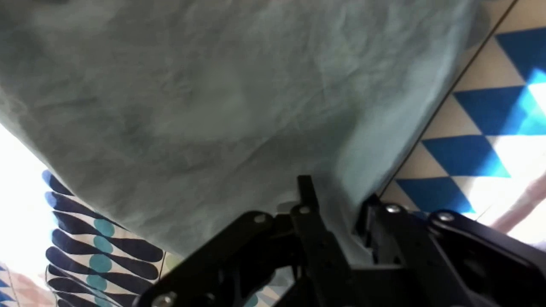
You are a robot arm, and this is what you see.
Depth ordering question: the surface at [174, 13] in front of the surface at [48, 291] relative to the camera? Answer: yes
What's the as-the-crow-flies distance from the surface at [490, 217] to the surface at [76, 36] in m? Answer: 0.215 m
Tell me the distance from the camera to the surface at [490, 217]. (in m) Answer: 0.149 m
how far away is the surface at [76, 36] from the camera in this shot
(in m) Answer: 0.150 m
Give the depth of the surface at [148, 198] relative to the camera. (in m) Answer: 0.181 m
